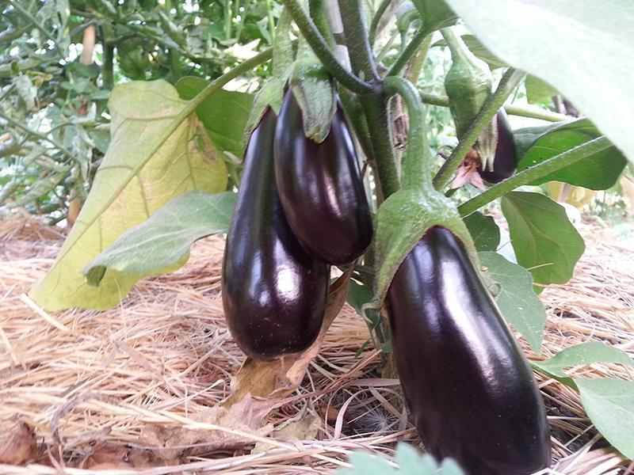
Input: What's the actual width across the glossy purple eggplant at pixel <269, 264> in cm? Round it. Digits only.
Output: 7
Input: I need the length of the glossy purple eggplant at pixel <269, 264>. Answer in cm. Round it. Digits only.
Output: 17
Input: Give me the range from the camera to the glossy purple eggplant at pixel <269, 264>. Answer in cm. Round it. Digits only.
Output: 53
